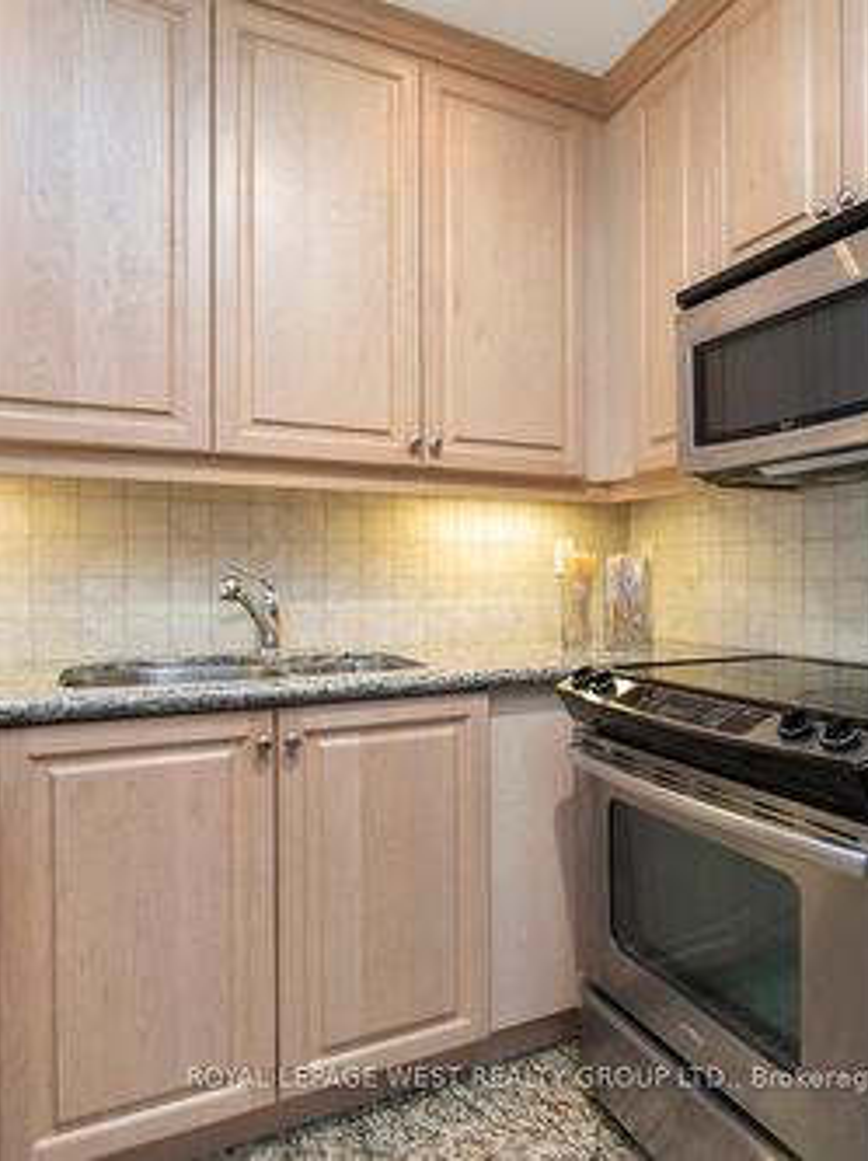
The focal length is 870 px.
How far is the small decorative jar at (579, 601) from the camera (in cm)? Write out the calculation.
Edges: (581, 550), (574, 652)
Real size ≈ 27.7 cm
Apparent size = sqrt((581 - 574)^2 + (652 - 550)^2) = 102 px
Depth = focal length * real size / apparent size = 870 * 27.7 / 102 = 236.3 cm
